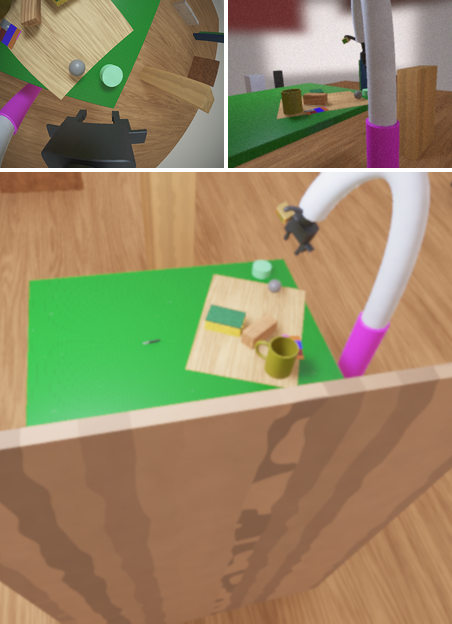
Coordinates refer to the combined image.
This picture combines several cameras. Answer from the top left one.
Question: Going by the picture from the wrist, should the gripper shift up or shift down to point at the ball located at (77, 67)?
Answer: Up

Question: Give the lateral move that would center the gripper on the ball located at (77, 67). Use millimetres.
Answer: Left 52 mm

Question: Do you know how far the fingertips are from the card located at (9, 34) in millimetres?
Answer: 297 mm

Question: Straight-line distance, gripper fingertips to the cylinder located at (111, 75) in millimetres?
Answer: 114 mm

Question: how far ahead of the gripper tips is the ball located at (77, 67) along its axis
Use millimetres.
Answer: 56 mm

